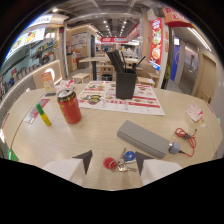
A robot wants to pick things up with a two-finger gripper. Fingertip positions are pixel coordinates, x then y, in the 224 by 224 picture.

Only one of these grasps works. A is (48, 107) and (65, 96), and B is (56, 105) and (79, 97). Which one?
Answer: B

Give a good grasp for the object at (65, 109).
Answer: [[55, 105], [79, 96]]

